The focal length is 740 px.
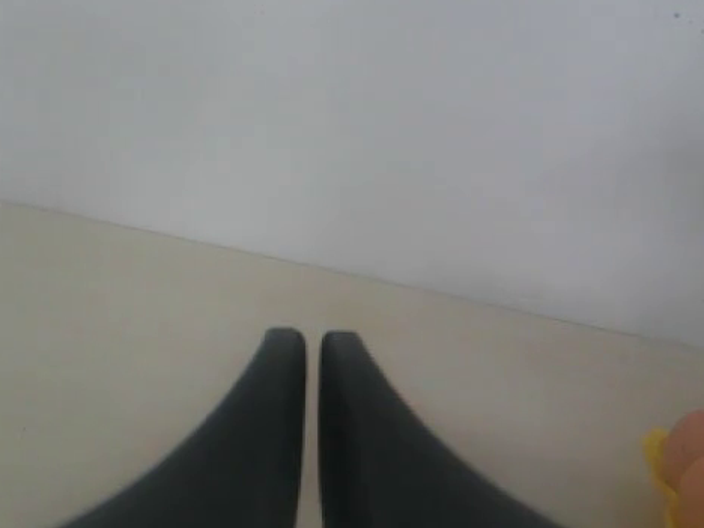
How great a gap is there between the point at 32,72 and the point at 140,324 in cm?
30.4

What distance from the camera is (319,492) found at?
10.4cm

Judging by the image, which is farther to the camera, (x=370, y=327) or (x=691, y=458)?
(x=370, y=327)

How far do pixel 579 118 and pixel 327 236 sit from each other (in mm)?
252

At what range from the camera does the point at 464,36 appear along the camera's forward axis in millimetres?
613

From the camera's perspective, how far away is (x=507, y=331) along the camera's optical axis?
657 mm

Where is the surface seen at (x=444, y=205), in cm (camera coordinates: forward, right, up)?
(67.9, 8.5, 5.4)

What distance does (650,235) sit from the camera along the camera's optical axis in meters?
0.656

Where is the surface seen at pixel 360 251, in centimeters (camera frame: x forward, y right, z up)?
(71.2, 0.8, 1.2)

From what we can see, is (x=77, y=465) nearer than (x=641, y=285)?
Yes

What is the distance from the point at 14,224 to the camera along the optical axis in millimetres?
711

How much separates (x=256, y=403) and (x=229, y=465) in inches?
0.59

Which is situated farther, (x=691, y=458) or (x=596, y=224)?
(x=596, y=224)

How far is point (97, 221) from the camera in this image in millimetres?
748

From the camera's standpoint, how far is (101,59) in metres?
0.685

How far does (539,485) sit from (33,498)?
294 millimetres

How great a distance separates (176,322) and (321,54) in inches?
10.31

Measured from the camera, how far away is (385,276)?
2.351 ft

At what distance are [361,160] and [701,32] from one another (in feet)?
0.957

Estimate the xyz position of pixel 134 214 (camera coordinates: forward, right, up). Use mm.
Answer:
(743, -221, 50)

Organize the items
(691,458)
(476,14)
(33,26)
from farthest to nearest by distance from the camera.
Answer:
(33,26)
(476,14)
(691,458)

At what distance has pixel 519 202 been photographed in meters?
0.664

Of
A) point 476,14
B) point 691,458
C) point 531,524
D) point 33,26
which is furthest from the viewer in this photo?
point 33,26
